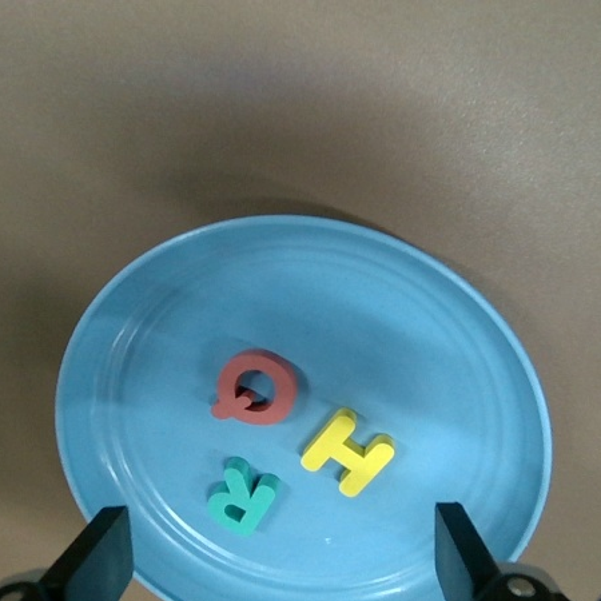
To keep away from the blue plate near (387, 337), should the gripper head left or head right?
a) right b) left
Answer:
b) left
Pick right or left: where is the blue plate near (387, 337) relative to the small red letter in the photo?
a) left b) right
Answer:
b) right
